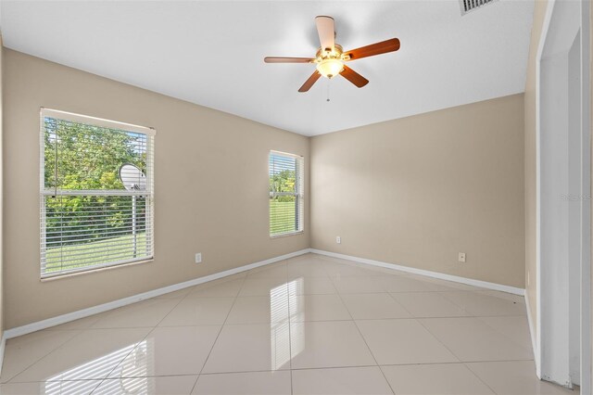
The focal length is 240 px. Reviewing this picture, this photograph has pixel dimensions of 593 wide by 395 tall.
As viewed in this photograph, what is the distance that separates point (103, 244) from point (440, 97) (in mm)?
4291

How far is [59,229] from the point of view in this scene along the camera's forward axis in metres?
2.31

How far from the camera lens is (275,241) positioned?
4.43 m

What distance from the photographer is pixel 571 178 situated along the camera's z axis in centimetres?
146

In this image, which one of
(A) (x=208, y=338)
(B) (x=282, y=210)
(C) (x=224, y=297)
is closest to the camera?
(A) (x=208, y=338)

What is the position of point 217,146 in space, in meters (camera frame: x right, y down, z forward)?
(-1.16, -0.74, 3.57)

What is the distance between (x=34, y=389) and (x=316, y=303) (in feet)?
7.29

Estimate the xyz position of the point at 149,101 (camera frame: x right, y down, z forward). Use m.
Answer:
(-1.75, -1.14, 2.91)

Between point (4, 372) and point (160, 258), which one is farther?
point (160, 258)

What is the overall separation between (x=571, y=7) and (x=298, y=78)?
1982mm

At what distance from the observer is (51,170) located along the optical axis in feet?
7.46

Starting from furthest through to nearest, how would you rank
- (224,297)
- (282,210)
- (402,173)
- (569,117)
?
(282,210) → (402,173) → (224,297) → (569,117)

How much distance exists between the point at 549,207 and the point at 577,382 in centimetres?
110

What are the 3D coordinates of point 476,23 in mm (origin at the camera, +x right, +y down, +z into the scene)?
(1332, -1284, 1807)

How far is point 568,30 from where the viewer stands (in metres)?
1.28

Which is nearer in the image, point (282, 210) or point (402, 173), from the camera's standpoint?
point (402, 173)

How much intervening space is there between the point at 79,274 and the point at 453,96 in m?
4.65

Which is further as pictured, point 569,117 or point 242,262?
point 242,262

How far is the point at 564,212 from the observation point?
1.48 metres

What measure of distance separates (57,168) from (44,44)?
1044mm

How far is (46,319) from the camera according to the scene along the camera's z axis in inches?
87.5

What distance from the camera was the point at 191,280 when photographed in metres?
3.27

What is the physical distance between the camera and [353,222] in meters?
4.46
